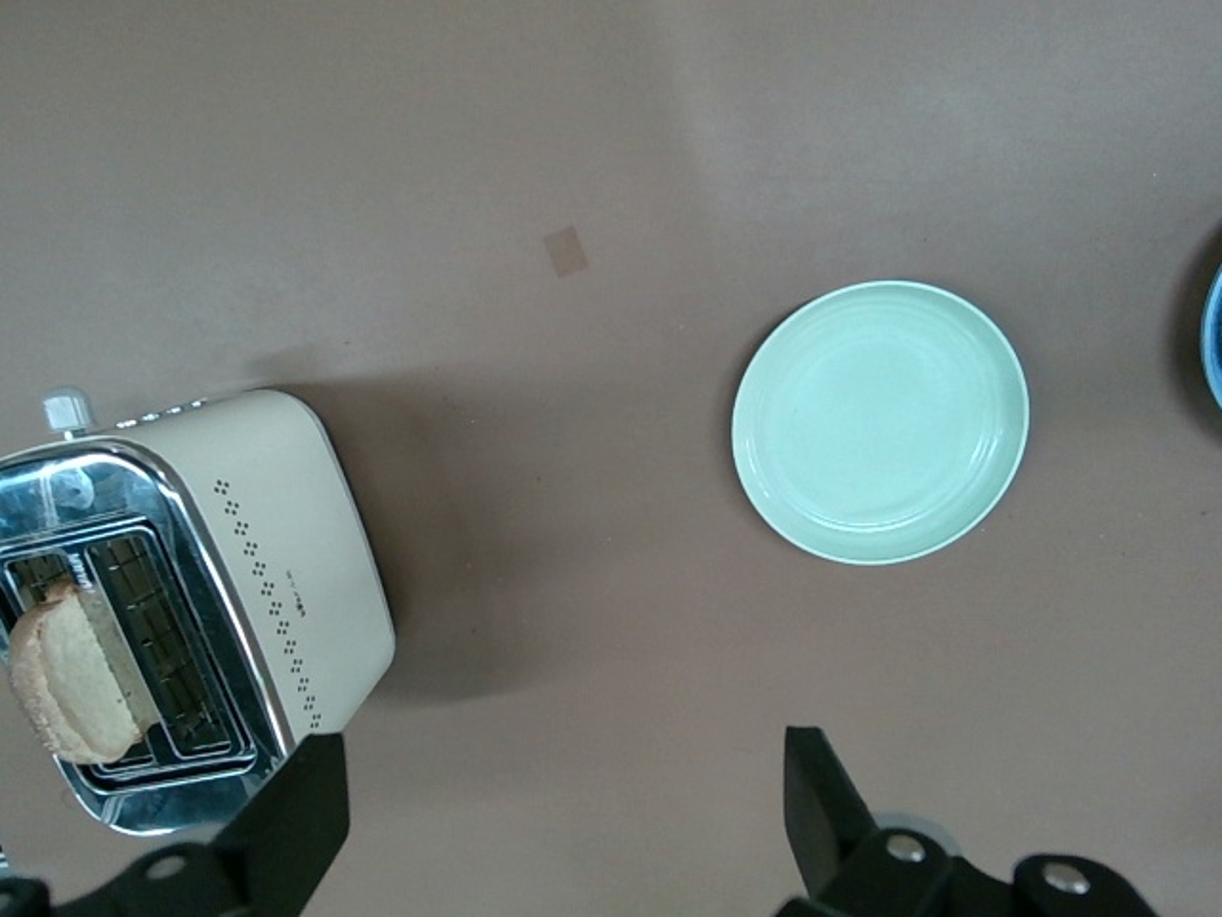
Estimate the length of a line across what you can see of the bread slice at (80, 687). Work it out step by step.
Physical size ≈ 9.6 cm
Endpoints: (43, 603), (113, 760)
Size in pixels = sqrt((113 - 43)^2 + (760 - 603)^2) = 172 px
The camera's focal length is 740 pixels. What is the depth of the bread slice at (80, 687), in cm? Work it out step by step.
Distance from the camera = focal length * physical size / size in pixels = 740 * 9.6 / 172 = 41.3 cm
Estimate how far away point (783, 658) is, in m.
0.587
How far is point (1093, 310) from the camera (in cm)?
49.7
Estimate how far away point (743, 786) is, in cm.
62.2
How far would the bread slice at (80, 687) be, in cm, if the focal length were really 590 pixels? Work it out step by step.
Distance from the camera = focal length * physical size / size in pixels = 590 * 9.6 / 172 = 32.9 cm
